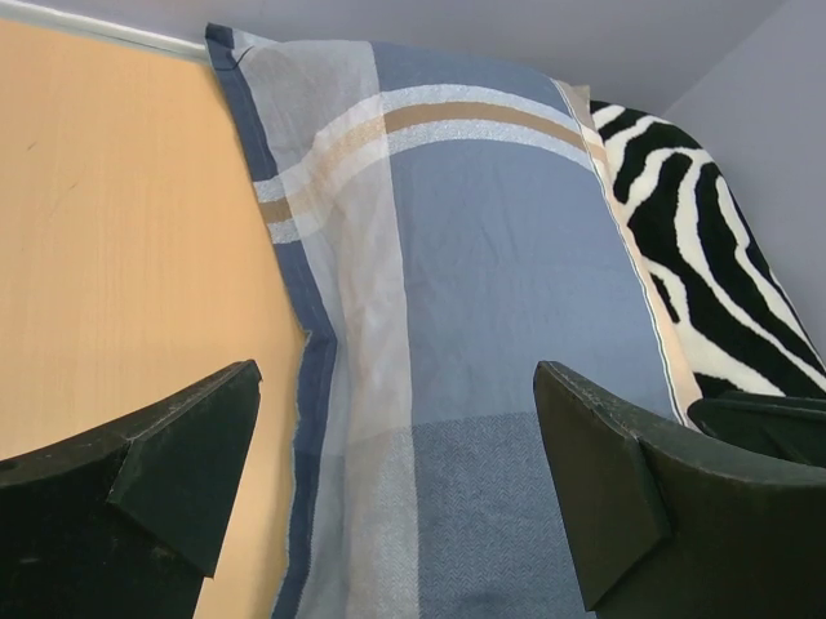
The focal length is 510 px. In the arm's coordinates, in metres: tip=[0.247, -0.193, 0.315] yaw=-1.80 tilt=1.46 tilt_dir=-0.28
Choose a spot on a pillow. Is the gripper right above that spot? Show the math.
Pillow: at (452, 250)
Spot straight below the gripper: (242, 531)
Gap right in the picture ≈ 0.099 m
Gap up in the picture ≈ 0.182 m
Picture right, in the arm's axes = (cos(yaw), sin(yaw)) = (cos(-1.80), sin(-1.80)) = (-0.227, -0.974)
Picture up, in the arm's axes = (-sin(yaw), cos(yaw)) = (0.974, -0.227)
Move = gap right × picture right + gap up × picture up = 0.099 × (-0.227, -0.974) + 0.182 × (0.974, -0.227) = (0.155, -0.138) m
New position = tip + move = (0.247, -0.193) + (0.155, -0.138) = (0.402, -0.331) m
Length of the move = √(0.155² + (-0.138)²) = 0.208 m
Lined up (within 0.02 m)? 0.208 ≥ 0.02, so no
